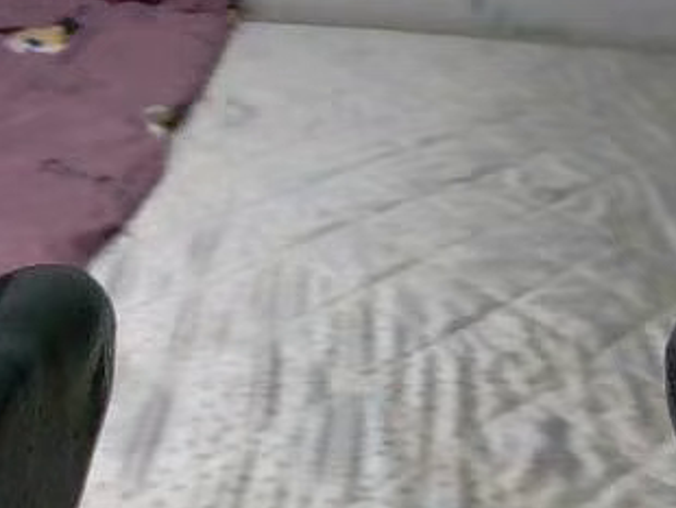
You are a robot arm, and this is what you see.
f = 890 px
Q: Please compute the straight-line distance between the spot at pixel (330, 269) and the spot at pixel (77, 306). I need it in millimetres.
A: 723 mm.
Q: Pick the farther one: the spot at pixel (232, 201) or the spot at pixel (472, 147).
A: The spot at pixel (472, 147).
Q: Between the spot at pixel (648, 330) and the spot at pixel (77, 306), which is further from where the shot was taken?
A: The spot at pixel (648, 330).
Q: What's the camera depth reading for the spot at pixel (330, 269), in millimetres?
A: 814 mm.
